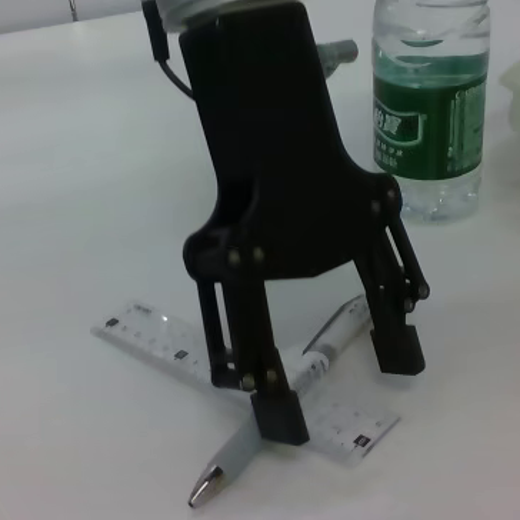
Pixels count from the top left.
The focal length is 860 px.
The physical width of the green label comes out to 0.057 meters.
